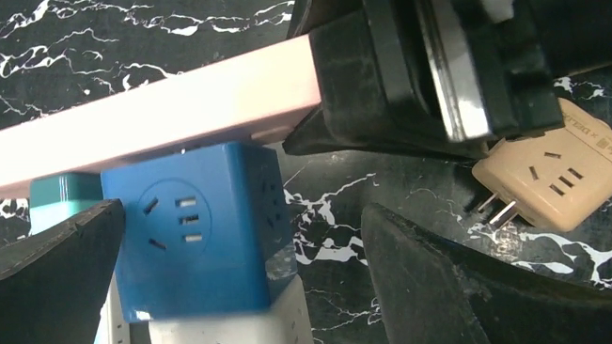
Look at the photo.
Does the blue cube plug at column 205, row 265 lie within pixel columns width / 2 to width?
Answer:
no
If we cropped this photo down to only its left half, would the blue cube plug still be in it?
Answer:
yes
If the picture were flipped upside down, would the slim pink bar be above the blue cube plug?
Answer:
no
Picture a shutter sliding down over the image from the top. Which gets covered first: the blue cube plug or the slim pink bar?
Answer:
the slim pink bar
